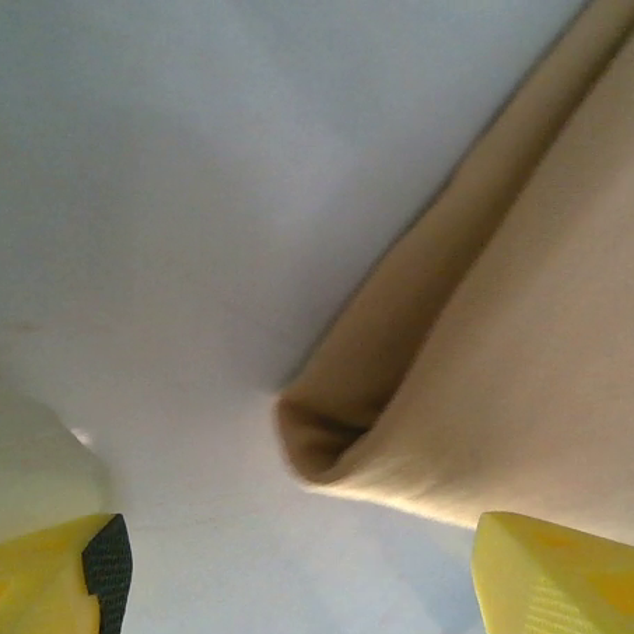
Input: The tan cloth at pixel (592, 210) — how much sideways and how much up or down to line up?
Output: 0.05 metres to the right and 0.05 metres up.
Input: how far forward along the gripper's axis is the tan cloth relative to the finger tips
Output: 0.03 metres.
